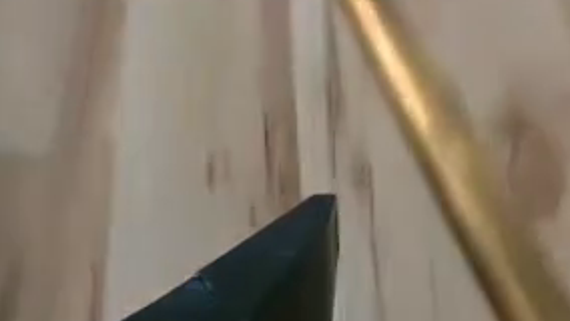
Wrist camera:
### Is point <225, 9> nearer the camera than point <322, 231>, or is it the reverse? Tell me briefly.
The nearer one is point <322, 231>.

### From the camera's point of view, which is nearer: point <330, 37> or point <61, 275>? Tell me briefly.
I'd say point <61, 275>.

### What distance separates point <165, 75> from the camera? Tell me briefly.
I'd say 177 millimetres.

